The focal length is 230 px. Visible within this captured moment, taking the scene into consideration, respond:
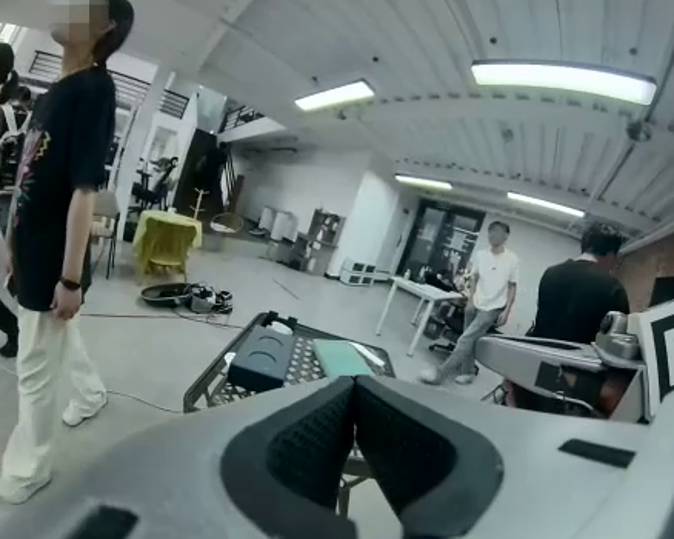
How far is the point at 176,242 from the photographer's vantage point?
223.7cm

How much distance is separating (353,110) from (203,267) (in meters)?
3.193

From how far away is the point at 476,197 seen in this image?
4351 mm

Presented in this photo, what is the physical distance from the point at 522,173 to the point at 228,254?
17.392 feet

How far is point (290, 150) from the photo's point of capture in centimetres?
592.1

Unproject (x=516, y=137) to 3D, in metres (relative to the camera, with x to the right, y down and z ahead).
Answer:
(2.222, -1.653, 2.182)

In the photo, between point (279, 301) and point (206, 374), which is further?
point (279, 301)

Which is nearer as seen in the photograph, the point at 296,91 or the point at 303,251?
the point at 296,91

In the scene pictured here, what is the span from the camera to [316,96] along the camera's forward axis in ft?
7.582

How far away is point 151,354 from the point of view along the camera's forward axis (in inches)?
50.98

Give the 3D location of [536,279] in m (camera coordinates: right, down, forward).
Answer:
(4.376, 0.247, 4.104)

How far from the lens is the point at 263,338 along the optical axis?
0.740 m

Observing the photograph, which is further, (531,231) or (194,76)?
(531,231)

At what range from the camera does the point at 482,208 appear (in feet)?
15.767

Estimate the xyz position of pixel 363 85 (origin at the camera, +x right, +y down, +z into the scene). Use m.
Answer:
(0.233, -1.754, 1.845)

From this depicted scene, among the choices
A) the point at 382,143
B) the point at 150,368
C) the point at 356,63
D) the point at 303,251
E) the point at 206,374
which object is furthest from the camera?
the point at 303,251

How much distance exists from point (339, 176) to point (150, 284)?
4095mm

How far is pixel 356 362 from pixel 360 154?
4661 millimetres

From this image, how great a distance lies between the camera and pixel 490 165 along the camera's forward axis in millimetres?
3208

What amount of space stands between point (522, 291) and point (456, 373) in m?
3.413

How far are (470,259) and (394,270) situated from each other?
200.2cm

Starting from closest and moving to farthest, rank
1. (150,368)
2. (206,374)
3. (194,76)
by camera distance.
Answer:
(206,374) → (150,368) → (194,76)

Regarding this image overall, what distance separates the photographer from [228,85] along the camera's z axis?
303.6cm
